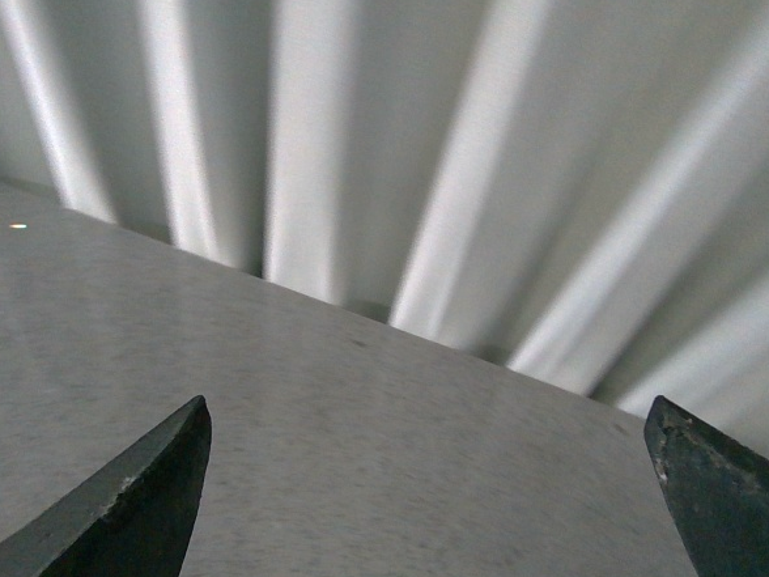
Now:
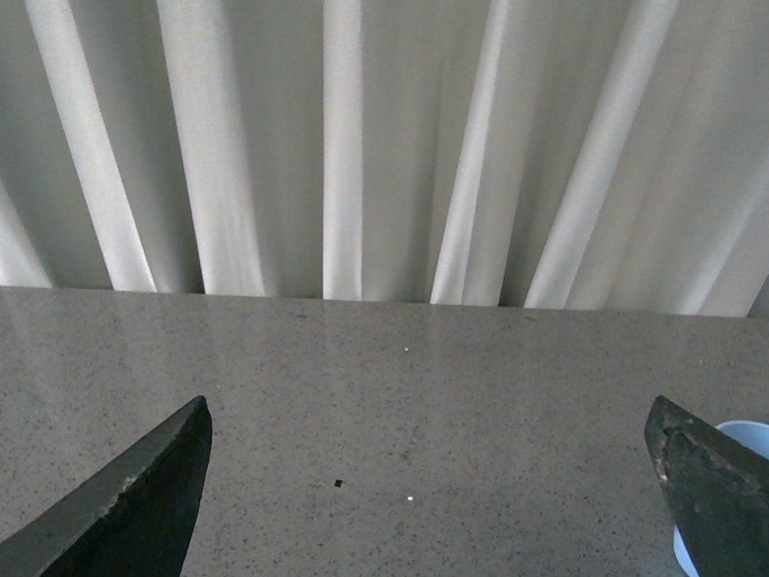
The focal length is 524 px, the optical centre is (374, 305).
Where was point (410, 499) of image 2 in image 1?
out of view
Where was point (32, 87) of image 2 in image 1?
[124, 10]
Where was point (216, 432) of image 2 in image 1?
[222, 476]
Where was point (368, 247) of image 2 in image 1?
[455, 295]
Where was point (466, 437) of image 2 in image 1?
out of view
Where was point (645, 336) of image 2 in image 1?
hidden
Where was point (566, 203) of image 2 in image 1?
[719, 324]
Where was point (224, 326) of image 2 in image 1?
[272, 332]
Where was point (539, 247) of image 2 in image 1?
[661, 352]
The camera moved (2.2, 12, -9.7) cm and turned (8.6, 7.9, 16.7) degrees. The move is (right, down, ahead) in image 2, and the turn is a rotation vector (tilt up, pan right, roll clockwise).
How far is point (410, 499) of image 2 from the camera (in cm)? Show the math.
Same point in image 1: out of view, so can't triangulate
Estimated depth ≈ 40.8 cm
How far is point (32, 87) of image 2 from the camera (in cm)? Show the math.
Same point in image 1: (124, 10)
Lens distortion: small
Corrected for the turn = (124, 10) rotated by (-8.6, -7.9, -16.7) degrees = (-19, 179)
Parallax in y = 179 - 87 = 92 px
Pixels from centre = 179 - 305 = -126 px
Depth = (focal length * move down - pixels from centre * move ahead) / parallax = (524 * 12 - (-126) * (-9.7)) / 92 = (6288 - 1222.2) / 92 = 5065.8 / 92 = 55.1 cm
